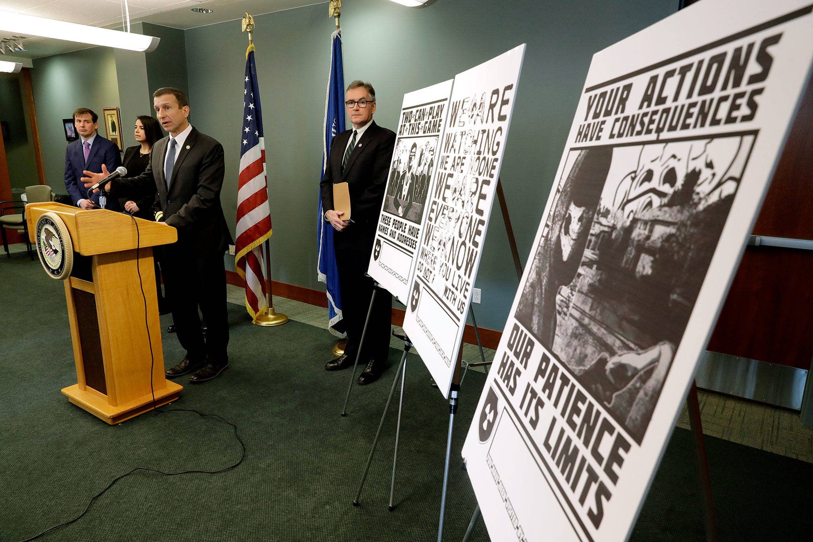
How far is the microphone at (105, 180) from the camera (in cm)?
217.6
